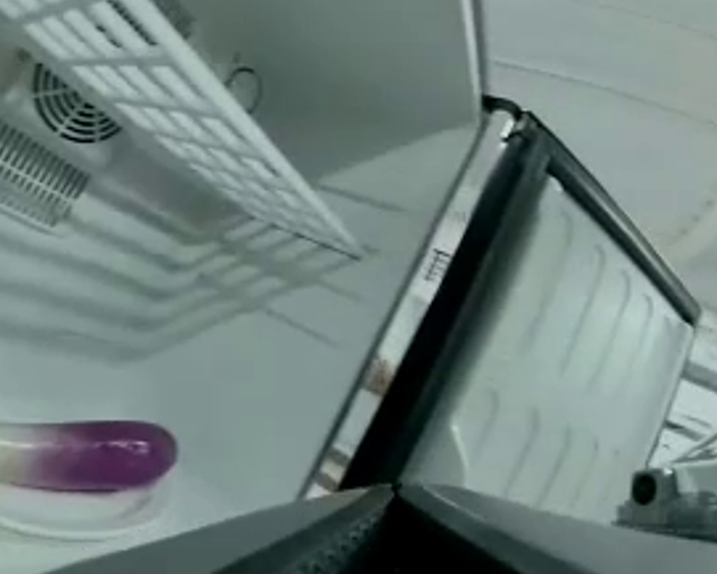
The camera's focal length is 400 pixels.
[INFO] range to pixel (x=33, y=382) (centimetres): 28.2
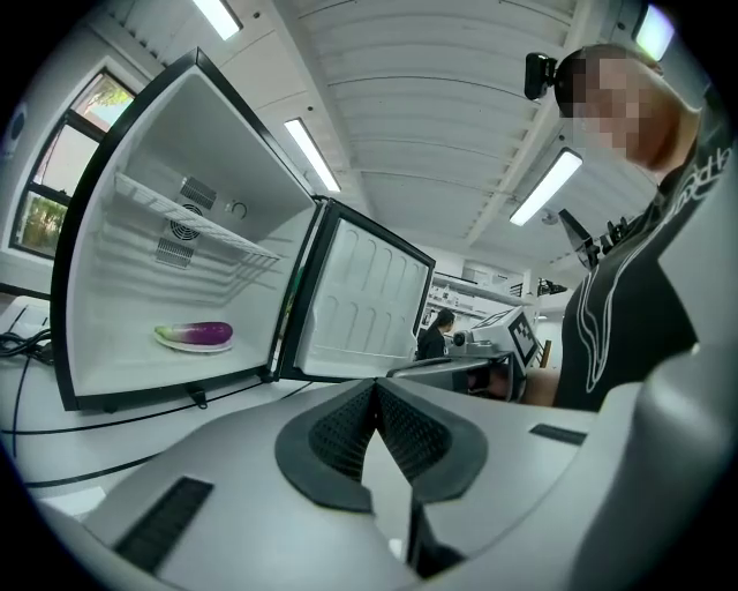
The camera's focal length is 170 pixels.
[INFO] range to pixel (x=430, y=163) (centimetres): 186.3
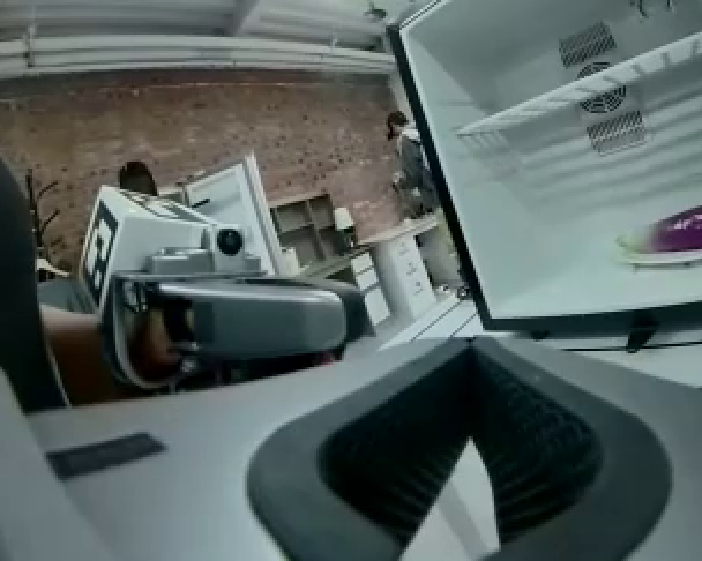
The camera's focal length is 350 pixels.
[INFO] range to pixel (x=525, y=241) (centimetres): 51.8
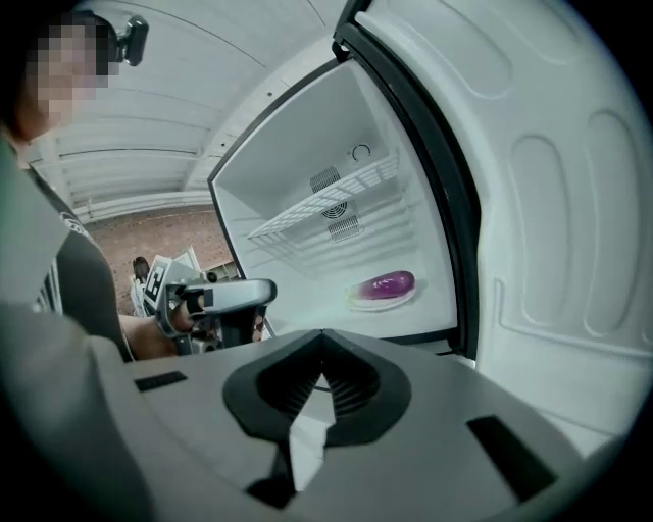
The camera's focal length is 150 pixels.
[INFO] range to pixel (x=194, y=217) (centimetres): 235.0
